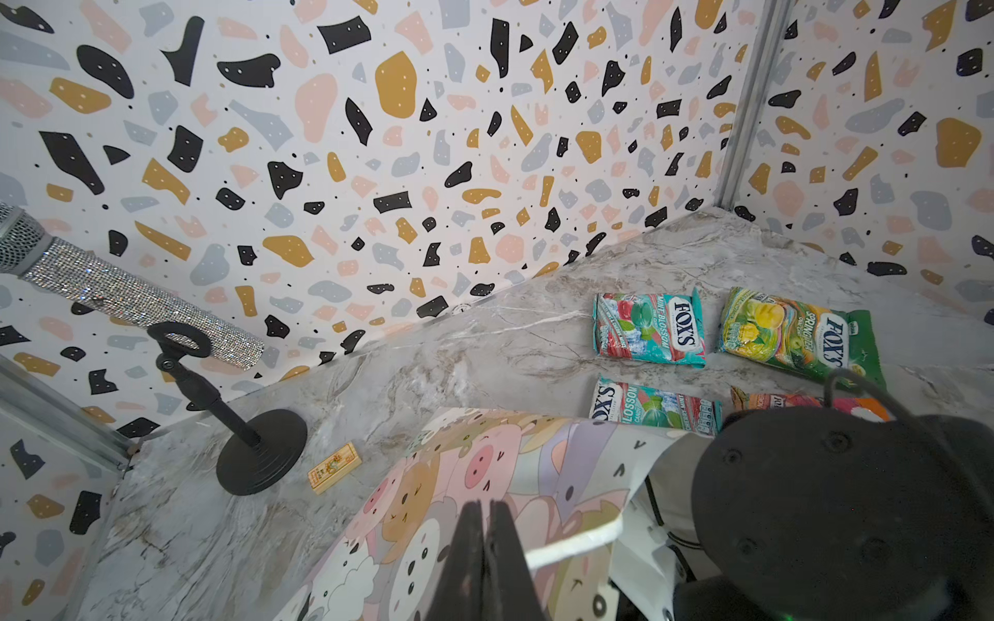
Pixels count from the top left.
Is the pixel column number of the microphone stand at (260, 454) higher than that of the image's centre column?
no
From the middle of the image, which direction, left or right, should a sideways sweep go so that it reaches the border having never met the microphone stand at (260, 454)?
right
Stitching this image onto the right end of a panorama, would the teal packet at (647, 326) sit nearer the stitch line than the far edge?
no
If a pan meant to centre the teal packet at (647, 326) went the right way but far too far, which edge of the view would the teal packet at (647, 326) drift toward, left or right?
left
